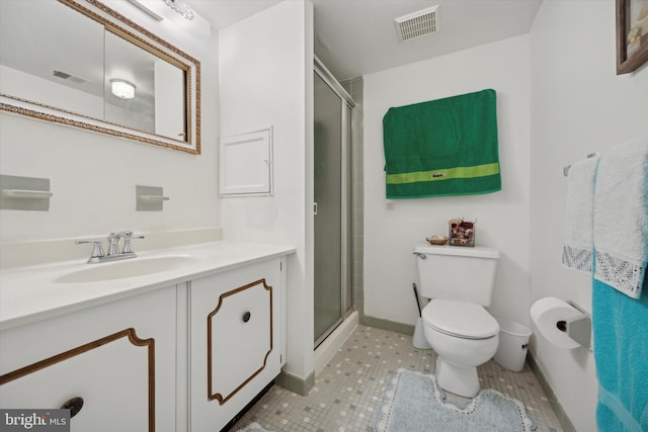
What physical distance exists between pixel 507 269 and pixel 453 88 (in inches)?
52.7

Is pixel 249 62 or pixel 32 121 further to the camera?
pixel 249 62

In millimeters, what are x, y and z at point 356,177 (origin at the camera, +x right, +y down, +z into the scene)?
(285, -333, 2164)

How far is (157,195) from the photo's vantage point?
50.8 inches

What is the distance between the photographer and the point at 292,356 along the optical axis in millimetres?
1351

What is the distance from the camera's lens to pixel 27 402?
1.74 ft

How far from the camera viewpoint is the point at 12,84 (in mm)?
889

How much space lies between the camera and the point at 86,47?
107 centimetres

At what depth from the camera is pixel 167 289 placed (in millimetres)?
784

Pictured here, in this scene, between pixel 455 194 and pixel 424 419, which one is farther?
pixel 455 194

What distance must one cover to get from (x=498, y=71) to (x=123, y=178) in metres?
2.35

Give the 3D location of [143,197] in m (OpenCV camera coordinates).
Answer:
(-0.89, -0.09, 1.22)

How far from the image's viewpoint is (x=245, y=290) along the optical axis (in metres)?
1.06

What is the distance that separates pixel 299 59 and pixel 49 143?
44.7 inches

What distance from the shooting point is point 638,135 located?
2.29ft

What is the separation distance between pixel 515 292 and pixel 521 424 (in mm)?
807

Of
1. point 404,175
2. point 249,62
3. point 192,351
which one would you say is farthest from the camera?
point 404,175

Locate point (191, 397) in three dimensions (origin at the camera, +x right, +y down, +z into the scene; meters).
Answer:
(-0.45, 0.62, 0.86)

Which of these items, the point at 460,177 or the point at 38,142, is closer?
the point at 38,142

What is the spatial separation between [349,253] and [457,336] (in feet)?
3.50

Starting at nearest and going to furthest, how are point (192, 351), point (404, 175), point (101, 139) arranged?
point (192, 351), point (101, 139), point (404, 175)

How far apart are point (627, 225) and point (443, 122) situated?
4.61 feet

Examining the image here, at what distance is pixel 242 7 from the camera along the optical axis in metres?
1.41
